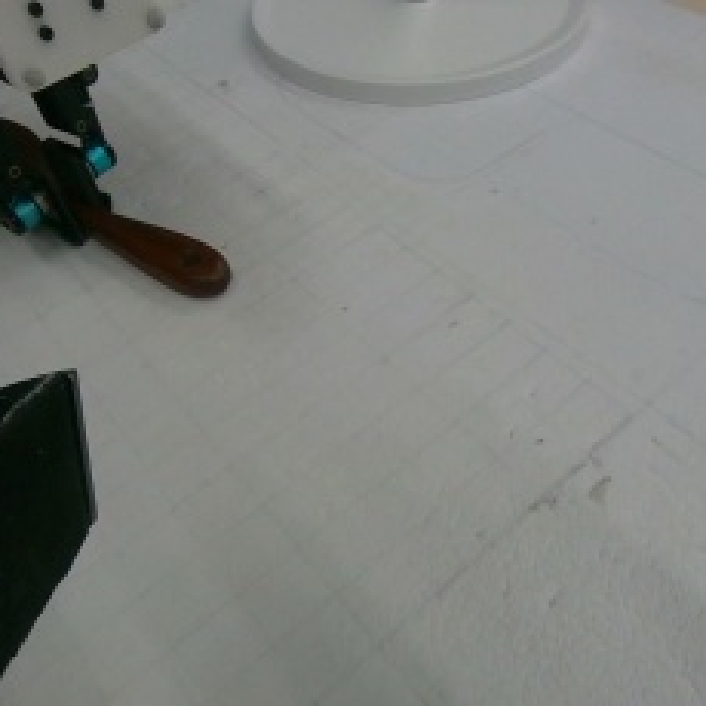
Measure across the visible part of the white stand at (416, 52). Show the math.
Actual size ≈ 17.6 cm
Edge pixels: (262, 52), (572, 52)
Apparent size = 572 - 262 = 310 px
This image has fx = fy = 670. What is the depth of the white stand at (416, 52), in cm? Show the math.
Distance = focal length * actual size / apparent size = 670 * 17.6 / 310 = 38.0 cm
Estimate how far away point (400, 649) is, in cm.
19.3
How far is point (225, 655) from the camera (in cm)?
19.6
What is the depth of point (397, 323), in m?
0.267
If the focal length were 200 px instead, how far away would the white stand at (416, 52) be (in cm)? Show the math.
Distance = focal length * actual size / apparent size = 200 * 17.6 / 310 = 11.4 cm
